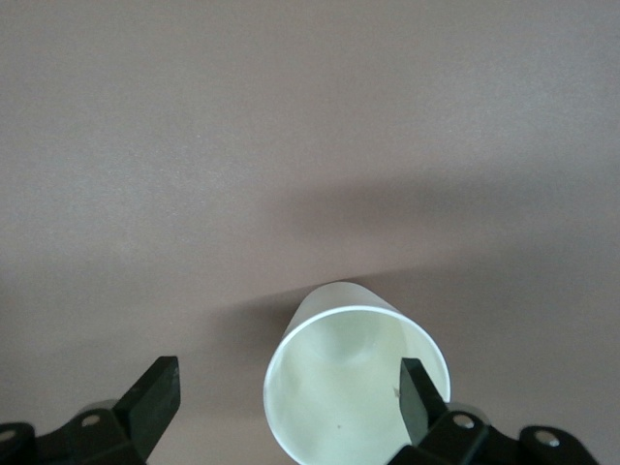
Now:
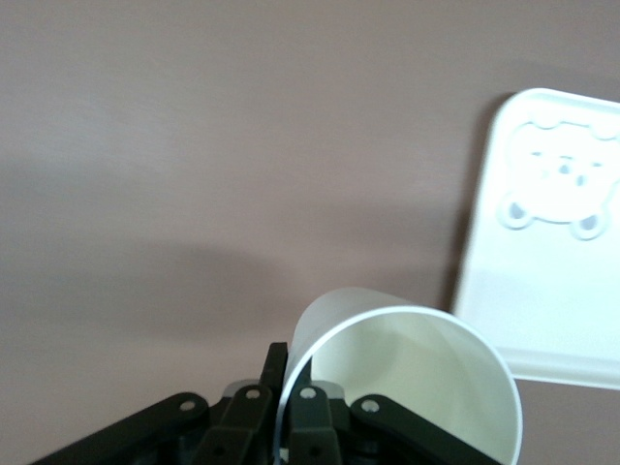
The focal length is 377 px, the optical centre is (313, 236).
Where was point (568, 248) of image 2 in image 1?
out of view
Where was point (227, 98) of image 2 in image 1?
out of view
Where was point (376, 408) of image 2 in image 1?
on the gripper
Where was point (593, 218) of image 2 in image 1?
out of view
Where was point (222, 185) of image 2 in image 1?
[459, 15]
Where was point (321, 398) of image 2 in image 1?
on the gripper
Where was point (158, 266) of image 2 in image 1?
[407, 140]
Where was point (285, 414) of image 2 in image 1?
on the gripper
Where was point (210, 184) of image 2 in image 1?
[445, 18]
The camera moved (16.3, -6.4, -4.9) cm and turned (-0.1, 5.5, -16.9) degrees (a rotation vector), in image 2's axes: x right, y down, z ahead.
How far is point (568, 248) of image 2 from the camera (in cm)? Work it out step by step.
Same point in image 1: out of view, so can't triangulate
Depth ≈ 29.9 cm
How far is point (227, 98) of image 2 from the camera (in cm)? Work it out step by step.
Same point in image 1: out of view, so can't triangulate
Depth ≈ 26.5 cm
